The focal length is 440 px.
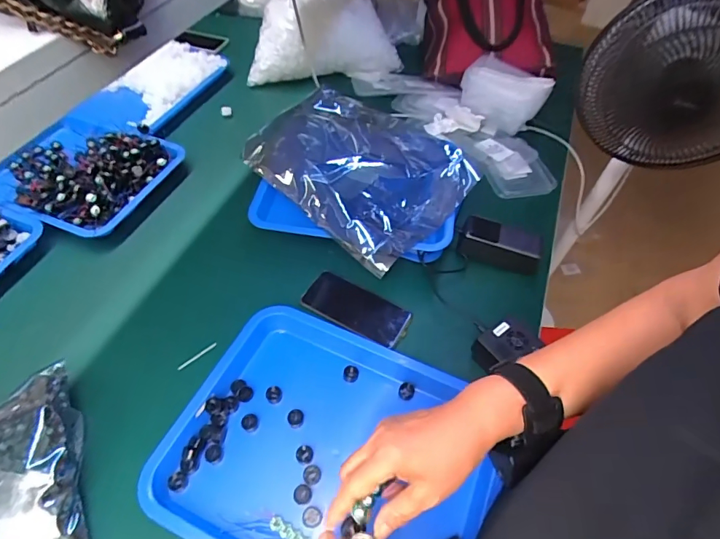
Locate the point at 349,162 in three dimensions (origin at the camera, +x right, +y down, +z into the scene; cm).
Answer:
(-1.7, -17.1, 69.4)

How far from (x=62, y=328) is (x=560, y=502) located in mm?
811

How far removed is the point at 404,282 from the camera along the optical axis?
2.295 ft

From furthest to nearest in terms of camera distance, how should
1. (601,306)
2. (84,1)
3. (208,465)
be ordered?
(601,306) → (208,465) → (84,1)

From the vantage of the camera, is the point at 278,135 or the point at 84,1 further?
the point at 278,135

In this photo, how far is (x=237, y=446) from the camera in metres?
0.550

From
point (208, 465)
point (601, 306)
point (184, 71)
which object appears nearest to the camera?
point (208, 465)

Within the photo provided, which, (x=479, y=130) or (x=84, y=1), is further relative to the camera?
(x=479, y=130)

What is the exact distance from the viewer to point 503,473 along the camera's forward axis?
1.266 ft

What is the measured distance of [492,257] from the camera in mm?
731

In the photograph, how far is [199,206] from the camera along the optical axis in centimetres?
97.6

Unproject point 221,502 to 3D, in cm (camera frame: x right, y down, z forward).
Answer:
(-16.1, 27.2, 51.1)

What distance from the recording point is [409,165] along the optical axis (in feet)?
2.355

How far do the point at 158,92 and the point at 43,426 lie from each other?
0.646m

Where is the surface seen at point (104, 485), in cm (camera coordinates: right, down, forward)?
(-31.2, 26.4, 53.3)

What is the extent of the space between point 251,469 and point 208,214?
633mm

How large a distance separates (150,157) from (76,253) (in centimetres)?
21.1

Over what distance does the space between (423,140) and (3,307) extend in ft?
2.405

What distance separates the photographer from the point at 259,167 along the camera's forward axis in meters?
0.740

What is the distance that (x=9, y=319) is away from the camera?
70.4cm

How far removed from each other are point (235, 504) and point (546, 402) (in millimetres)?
373

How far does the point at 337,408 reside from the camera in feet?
1.928

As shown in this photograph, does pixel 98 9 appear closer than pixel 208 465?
Yes
